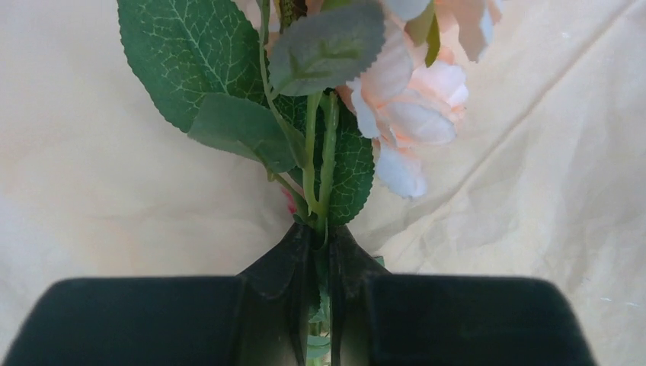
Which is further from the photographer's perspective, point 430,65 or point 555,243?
point 555,243

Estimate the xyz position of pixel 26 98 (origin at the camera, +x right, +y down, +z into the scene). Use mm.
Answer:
(-122, -35, 133)

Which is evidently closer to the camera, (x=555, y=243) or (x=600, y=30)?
(x=600, y=30)

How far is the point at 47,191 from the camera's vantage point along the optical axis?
147 mm

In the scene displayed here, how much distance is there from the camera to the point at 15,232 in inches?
6.01

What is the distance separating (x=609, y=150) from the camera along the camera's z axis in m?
0.13

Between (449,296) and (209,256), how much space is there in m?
0.14

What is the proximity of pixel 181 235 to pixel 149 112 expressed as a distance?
5.7 centimetres

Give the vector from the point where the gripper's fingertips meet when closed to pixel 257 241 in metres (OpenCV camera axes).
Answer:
(-0.028, 0.008, 0.003)

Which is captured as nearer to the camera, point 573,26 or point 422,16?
point 422,16

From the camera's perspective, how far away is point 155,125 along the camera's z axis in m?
0.14

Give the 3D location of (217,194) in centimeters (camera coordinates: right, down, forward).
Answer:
(-4.7, 0.4, 14.5)

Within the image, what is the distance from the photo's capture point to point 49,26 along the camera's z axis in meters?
0.12

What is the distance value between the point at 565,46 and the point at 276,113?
107 millimetres

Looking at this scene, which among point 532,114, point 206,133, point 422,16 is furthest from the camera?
point 532,114

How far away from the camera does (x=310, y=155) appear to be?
10.7 centimetres

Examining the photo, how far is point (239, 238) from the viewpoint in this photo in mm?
152

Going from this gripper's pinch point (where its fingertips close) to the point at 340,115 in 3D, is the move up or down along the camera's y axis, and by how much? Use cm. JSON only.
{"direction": "up", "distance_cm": 4.0}

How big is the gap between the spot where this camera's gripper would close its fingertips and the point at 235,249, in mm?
41

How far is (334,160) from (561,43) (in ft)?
0.30

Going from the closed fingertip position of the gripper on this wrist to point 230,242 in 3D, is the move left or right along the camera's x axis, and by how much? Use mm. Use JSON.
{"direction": "left", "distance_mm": 41}

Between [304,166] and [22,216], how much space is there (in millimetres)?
141

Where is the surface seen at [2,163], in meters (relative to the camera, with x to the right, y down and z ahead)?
(-0.140, -0.009, 0.143)

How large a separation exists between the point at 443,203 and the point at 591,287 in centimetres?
7.0

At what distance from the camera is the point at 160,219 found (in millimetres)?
151

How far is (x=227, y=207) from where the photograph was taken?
0.483 ft

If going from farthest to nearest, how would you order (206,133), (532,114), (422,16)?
1. (532,114)
2. (206,133)
3. (422,16)
